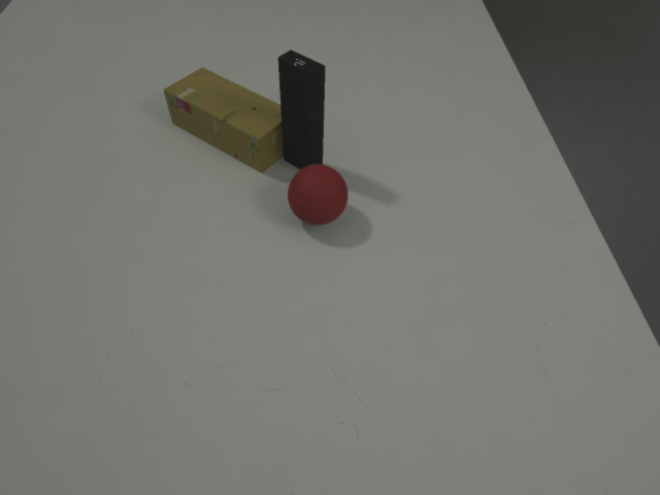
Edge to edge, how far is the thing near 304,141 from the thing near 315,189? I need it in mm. 20 mm
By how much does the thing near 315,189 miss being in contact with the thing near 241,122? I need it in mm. 41 mm
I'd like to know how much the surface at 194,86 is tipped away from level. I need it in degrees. 0°
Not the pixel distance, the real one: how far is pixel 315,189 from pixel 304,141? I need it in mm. 59 mm
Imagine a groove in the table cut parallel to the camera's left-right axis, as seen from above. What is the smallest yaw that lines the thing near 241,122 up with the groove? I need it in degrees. 36°
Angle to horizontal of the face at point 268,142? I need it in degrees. 90°
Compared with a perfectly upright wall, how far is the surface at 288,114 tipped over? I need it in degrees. 0°
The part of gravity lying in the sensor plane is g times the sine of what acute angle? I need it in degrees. 39°
